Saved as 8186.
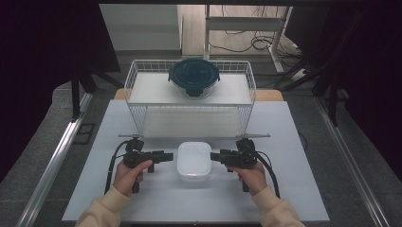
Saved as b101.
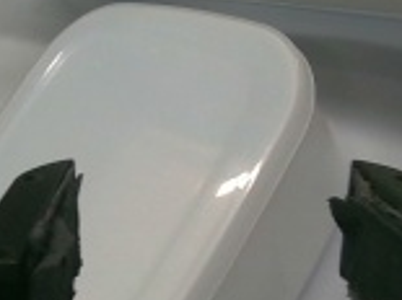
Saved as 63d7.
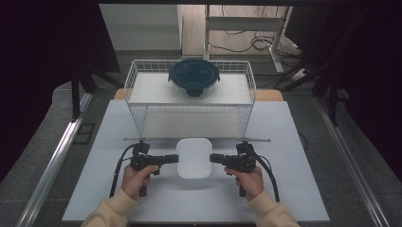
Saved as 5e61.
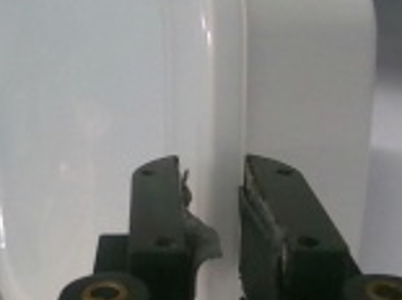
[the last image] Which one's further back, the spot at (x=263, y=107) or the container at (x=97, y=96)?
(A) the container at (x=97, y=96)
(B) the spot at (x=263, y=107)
A
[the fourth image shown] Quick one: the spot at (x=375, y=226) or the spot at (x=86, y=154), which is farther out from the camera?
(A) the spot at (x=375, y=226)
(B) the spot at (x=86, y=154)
A
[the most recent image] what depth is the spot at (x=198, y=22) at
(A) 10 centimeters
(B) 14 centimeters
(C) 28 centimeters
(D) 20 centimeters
A
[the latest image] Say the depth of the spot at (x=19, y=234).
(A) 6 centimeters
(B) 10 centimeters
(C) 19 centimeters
C
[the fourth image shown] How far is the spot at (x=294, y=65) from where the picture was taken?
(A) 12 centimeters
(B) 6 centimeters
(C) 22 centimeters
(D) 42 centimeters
A
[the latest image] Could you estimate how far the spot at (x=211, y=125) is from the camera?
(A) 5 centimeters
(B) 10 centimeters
B
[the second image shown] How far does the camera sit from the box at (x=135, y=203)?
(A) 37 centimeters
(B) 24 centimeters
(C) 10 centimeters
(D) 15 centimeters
D
